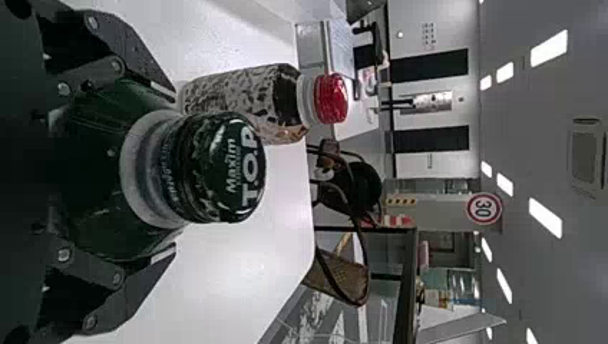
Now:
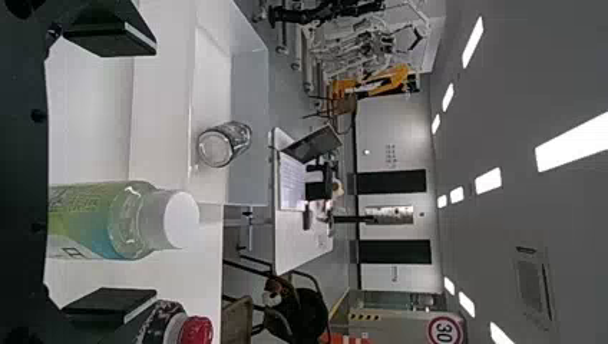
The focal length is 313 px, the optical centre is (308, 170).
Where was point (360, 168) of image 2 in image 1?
[393, 54]
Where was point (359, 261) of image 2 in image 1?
[394, 151]
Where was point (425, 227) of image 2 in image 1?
[464, 112]
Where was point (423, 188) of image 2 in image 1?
[465, 70]
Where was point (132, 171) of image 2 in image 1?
out of view
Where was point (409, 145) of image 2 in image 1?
[450, 21]
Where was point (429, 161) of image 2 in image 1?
[472, 38]
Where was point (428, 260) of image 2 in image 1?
[465, 145]
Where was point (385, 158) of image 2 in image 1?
[421, 39]
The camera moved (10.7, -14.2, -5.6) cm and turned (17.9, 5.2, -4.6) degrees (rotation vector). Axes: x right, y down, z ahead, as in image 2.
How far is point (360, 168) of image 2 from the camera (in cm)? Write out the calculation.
Match in image 1: (393, 54)
Lens distortion: small
With the camera's turn undone = (393, 54) rotated by (-17.9, -5.2, 4.6) degrees = (363, 163)
Parallax in y = 163 - 168 = -5 px, too small to triangulate
Depth ≈ 752.5 cm
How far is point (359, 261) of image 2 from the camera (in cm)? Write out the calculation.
Match in image 1: (394, 151)
Lens distortion: small
With the camera's turn undone = (394, 151) rotated by (-17.9, -5.2, 4.6) degrees = (364, 256)
Parallax in x = 364 - 359 = 5 px, too small to triangulate
Depth ≈ 760.4 cm
